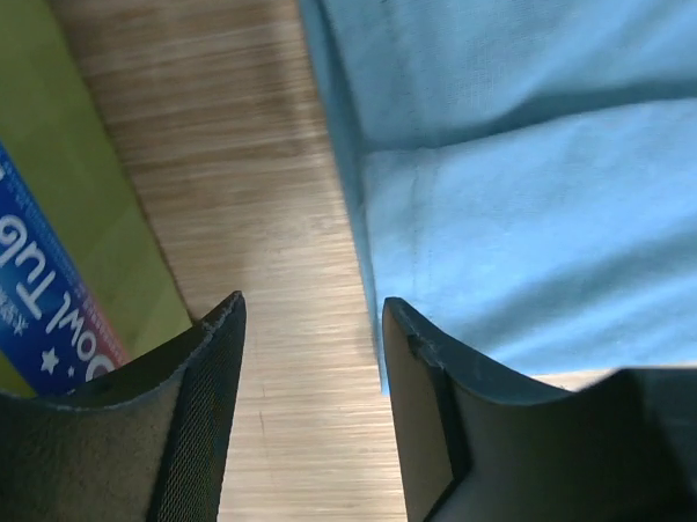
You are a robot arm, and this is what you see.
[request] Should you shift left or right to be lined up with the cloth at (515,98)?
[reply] Measured against the claw, the cloth at (515,98) lies right.
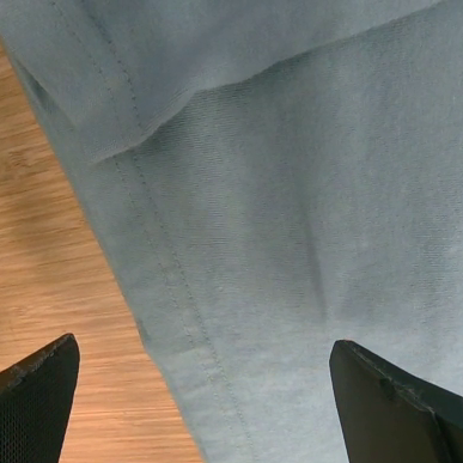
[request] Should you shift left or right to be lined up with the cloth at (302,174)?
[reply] Measured against the claw, the cloth at (302,174) lies right.
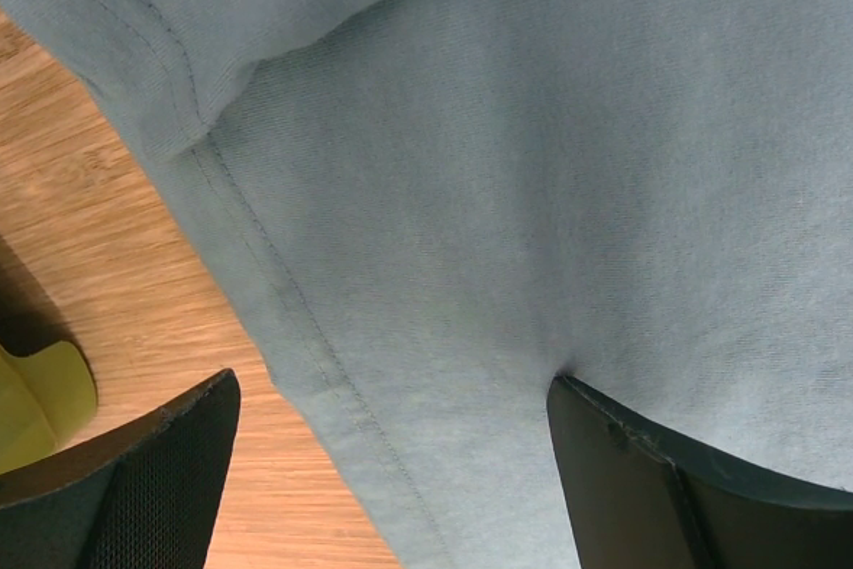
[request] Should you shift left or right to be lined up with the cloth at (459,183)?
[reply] Measured against the claw, the cloth at (459,183) lies right.
